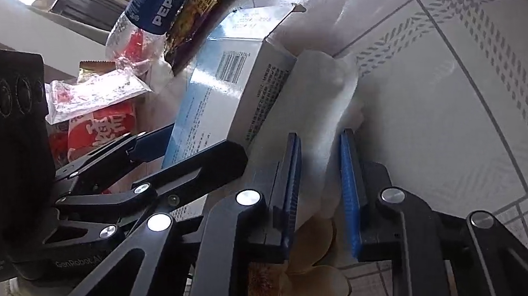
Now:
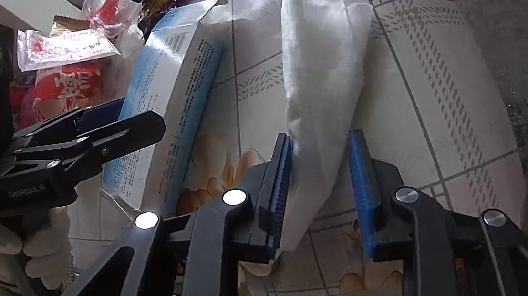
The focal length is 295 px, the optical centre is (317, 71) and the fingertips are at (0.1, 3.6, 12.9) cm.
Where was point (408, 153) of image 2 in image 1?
[485, 166]
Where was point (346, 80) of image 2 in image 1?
[403, 85]
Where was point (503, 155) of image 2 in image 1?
out of view
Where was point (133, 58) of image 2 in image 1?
[166, 92]
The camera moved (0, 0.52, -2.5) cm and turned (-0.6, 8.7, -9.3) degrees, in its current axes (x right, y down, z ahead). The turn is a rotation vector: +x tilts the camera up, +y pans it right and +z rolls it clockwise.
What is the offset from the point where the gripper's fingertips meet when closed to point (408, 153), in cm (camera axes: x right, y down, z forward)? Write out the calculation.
In image 1: (485, 166)
Lens distortion: too large to triangulate
Estimated depth ≈ 12.2 cm
Right of the camera ≈ 4.0 cm
Down from the camera ≈ 3.6 cm
Offset = (right, down, depth) - fingertips = (4.0, 3.6, 12.2) - (0.1, 3.6, 12.9) = (3.9, 0.0, -0.7) cm
Would the fingertips close on that exact spot? maybe
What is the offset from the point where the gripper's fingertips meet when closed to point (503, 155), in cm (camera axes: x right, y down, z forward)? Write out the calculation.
In image 1: out of view, so can't triangulate
Estimated depth ≈ 11.3 cm
Right of the camera ≈ 8.7 cm
Down from the camera ≈ 3.9 cm
Offset = (right, down, depth) - fingertips = (8.7, 3.9, 11.3) - (0.1, 3.6, 12.9) = (8.6, 0.3, -1.6) cm
Would the fingertips close on that exact spot? no
